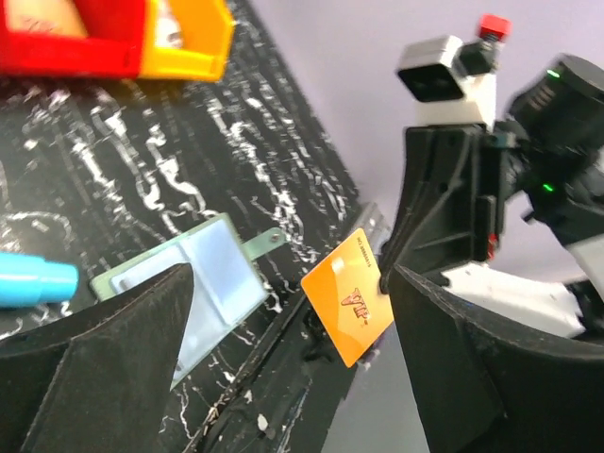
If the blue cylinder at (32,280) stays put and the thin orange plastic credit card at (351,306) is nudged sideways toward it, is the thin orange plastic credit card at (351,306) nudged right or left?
left

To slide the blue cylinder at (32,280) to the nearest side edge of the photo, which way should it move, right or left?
left

